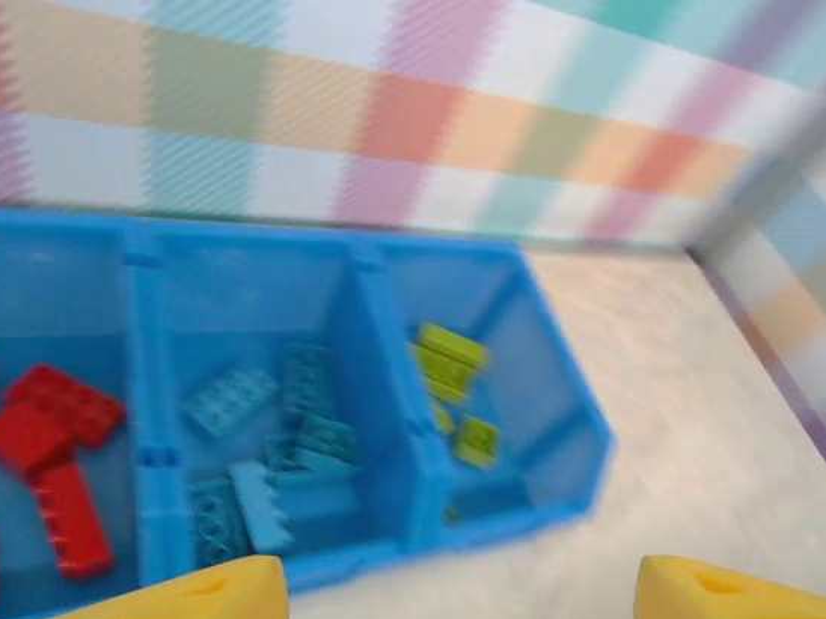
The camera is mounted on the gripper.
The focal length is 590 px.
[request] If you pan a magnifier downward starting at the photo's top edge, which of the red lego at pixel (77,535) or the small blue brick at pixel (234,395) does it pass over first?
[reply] The small blue brick
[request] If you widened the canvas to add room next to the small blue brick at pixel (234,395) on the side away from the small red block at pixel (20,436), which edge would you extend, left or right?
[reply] Right
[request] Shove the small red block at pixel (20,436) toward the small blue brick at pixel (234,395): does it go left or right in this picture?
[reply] Right
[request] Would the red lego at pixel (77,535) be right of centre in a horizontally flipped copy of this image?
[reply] Yes
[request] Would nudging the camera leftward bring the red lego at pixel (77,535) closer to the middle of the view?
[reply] Yes
